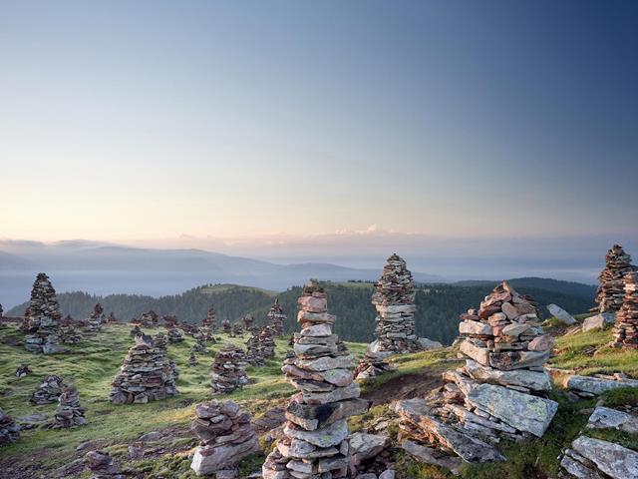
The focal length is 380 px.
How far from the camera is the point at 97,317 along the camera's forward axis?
7975cm

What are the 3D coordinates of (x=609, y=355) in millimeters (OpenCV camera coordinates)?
(16907, 6757, 22156)

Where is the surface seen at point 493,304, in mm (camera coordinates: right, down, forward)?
(7099, 2650, 15453)

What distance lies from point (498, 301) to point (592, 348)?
15960 millimetres

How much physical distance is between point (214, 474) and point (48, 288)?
58.1 metres

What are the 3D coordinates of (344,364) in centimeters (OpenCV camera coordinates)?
(103, 509, 1548)

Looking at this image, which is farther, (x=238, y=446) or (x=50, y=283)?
(x=50, y=283)

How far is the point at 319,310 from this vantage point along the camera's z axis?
1553 centimetres

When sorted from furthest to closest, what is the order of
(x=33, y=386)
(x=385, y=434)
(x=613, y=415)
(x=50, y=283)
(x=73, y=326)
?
(x=73, y=326)
(x=50, y=283)
(x=33, y=386)
(x=385, y=434)
(x=613, y=415)

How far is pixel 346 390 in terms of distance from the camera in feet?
49.9

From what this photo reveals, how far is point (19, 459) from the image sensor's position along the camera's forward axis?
23.7 metres

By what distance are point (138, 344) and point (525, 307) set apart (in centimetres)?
3709

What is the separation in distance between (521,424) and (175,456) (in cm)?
1579

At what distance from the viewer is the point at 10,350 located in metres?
54.5

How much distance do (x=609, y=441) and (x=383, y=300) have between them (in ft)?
89.4

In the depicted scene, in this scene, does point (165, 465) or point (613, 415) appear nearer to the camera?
point (613, 415)

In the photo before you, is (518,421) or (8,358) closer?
(518,421)

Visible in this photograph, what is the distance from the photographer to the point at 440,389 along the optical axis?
17.5 metres

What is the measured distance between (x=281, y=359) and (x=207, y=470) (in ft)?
162

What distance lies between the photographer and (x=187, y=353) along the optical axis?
214ft

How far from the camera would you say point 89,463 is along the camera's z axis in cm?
1789

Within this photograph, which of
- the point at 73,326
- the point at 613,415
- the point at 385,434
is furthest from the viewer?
the point at 73,326

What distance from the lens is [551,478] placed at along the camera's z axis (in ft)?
37.7
